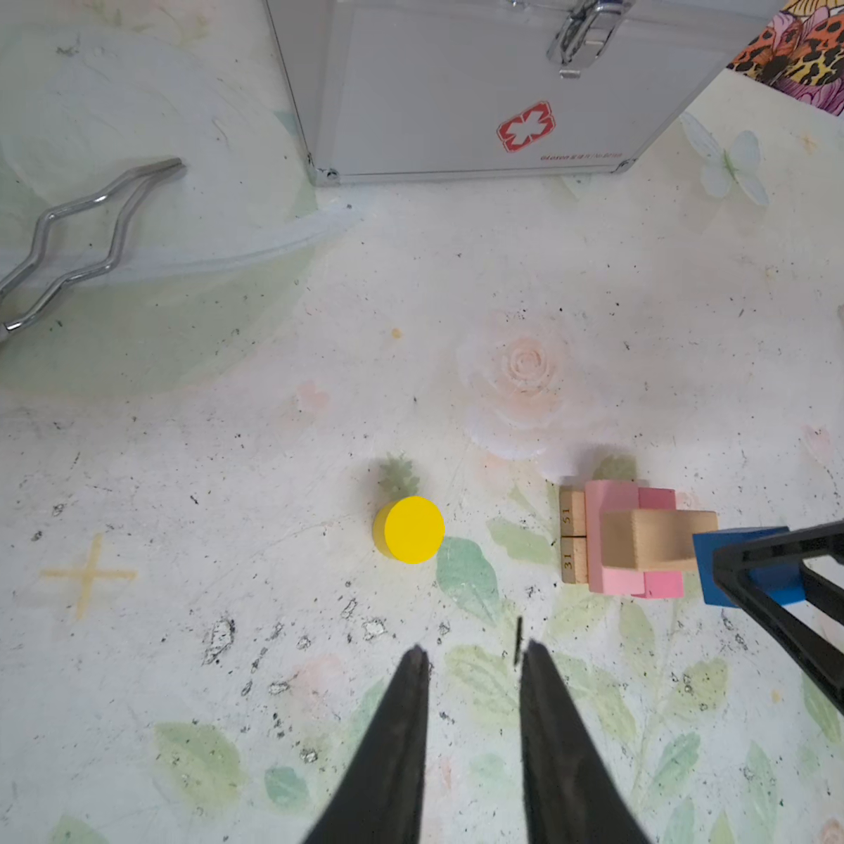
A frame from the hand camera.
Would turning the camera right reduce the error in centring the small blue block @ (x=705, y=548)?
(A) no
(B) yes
B
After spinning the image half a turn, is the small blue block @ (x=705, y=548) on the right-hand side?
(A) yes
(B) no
B
